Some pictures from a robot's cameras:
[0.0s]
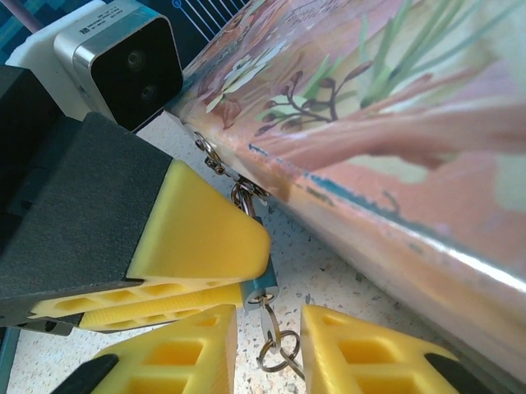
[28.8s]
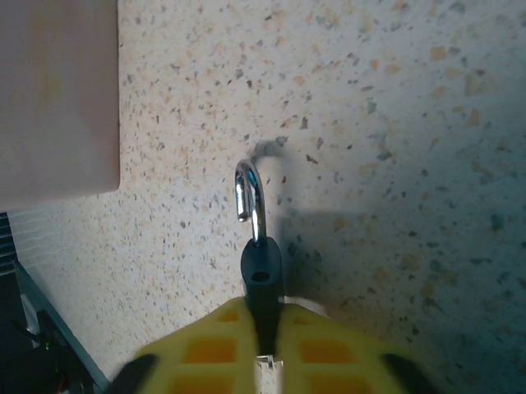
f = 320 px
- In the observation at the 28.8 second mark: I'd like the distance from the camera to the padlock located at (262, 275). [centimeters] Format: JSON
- {"answer_cm": 8.7}
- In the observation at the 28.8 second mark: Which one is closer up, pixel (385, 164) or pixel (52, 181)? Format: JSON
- {"answer": "pixel (385, 164)"}
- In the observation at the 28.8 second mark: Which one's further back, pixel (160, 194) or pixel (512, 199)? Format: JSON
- {"answer": "pixel (160, 194)"}
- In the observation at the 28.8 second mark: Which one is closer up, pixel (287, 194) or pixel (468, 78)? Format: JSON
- {"answer": "pixel (468, 78)"}
